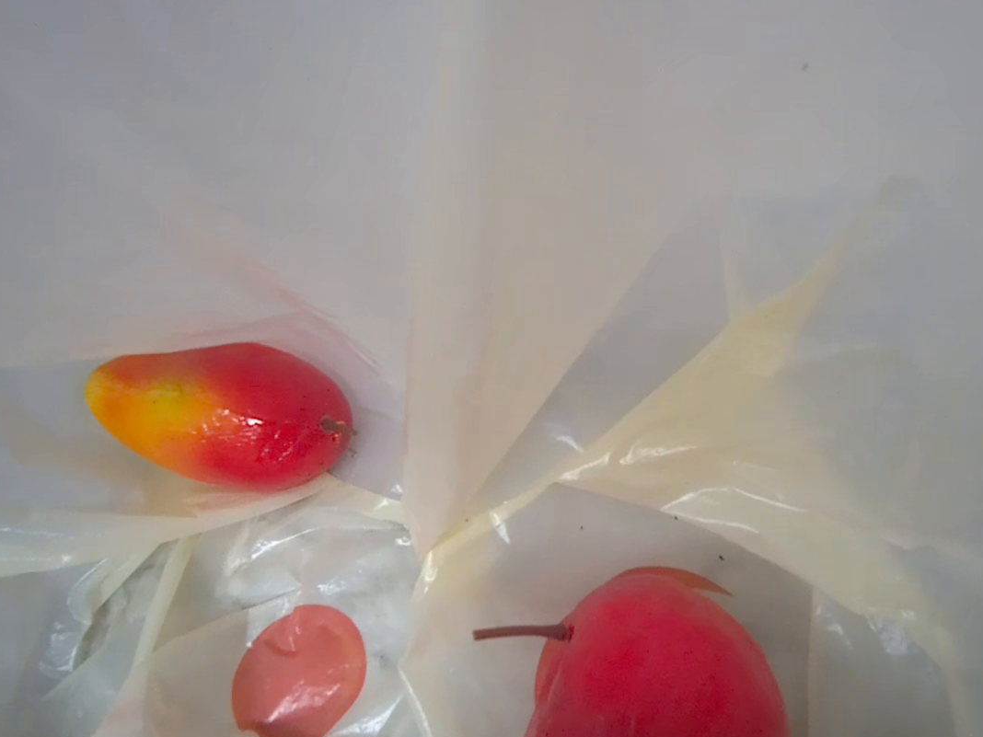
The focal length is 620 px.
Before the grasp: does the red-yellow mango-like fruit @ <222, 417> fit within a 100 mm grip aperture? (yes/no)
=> Yes
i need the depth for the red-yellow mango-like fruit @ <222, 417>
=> The red-yellow mango-like fruit @ <222, 417> has a depth from the camera of 18.3 cm.
